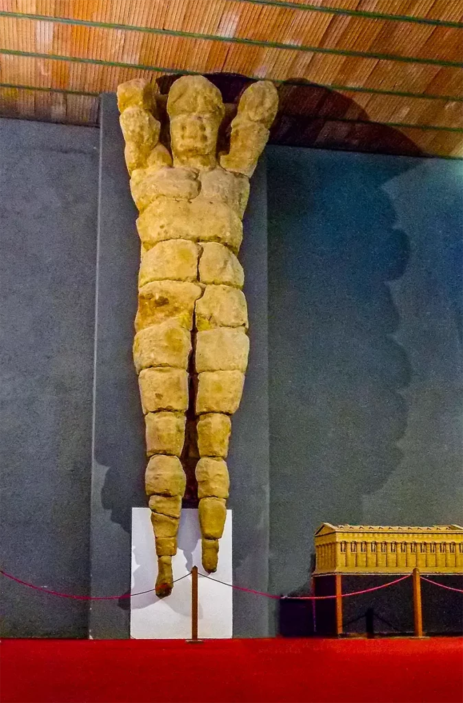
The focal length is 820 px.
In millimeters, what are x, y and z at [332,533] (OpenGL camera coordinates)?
(766, -1373, -6176)

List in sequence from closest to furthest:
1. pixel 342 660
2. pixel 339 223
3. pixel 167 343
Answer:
pixel 342 660, pixel 167 343, pixel 339 223

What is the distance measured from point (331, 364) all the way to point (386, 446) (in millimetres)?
869

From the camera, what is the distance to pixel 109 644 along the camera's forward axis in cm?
534

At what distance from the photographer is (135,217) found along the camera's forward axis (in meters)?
6.82

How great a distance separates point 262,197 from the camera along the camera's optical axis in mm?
7086

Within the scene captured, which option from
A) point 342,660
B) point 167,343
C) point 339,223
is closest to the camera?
point 342,660

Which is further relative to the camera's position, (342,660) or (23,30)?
(23,30)

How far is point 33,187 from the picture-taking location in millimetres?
7059

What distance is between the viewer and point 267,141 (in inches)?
279

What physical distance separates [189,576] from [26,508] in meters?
1.42

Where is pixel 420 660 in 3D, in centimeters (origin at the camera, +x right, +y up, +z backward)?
(100, -164, -433)

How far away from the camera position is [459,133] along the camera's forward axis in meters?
7.65

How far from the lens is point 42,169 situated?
7.11 m

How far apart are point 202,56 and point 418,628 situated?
15.5 feet

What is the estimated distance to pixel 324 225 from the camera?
7605mm

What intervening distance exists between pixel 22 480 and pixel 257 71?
386cm

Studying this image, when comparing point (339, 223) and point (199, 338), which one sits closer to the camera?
point (199, 338)

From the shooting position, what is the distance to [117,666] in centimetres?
403

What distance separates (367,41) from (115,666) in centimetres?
507

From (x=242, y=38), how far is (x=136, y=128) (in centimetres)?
110

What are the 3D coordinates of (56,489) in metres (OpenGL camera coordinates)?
(-1.40, -1.11, -6.55)
